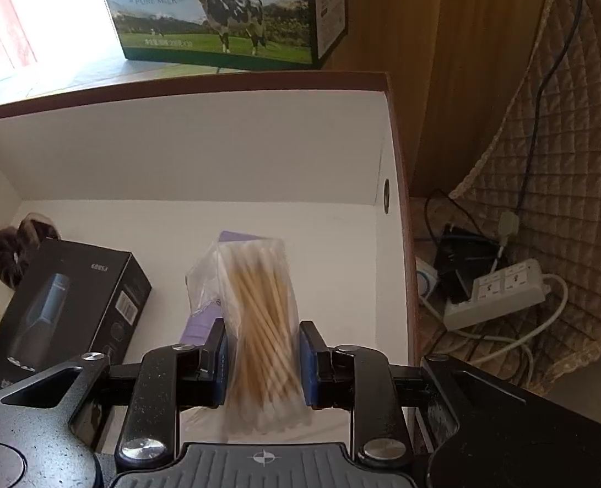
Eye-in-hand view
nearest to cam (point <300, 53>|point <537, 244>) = point <300, 53>
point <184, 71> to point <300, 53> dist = 0.149 m
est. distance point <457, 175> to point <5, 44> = 1.601 m
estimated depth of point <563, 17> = 0.407 m
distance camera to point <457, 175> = 0.817 m
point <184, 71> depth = 0.446 m
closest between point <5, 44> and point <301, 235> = point <301, 235>
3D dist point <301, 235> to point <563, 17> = 0.473 m
